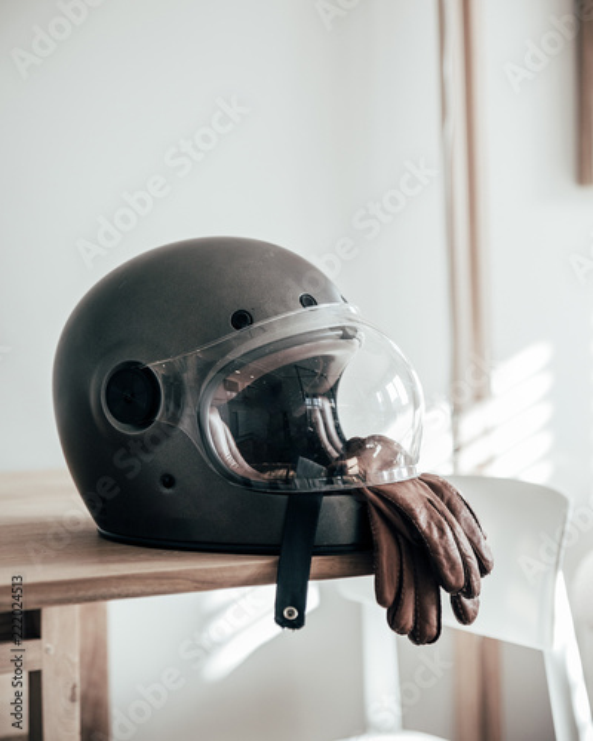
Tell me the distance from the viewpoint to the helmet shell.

102.0 cm

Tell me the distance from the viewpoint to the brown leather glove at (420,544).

97.2 cm

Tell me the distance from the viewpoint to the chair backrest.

139.3 cm

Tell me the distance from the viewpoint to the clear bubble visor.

99.7 cm

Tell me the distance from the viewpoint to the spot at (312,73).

176.8 cm

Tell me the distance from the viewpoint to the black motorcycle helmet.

100.2 cm

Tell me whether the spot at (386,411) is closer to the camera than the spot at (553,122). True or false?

true

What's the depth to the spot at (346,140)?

179.6 cm

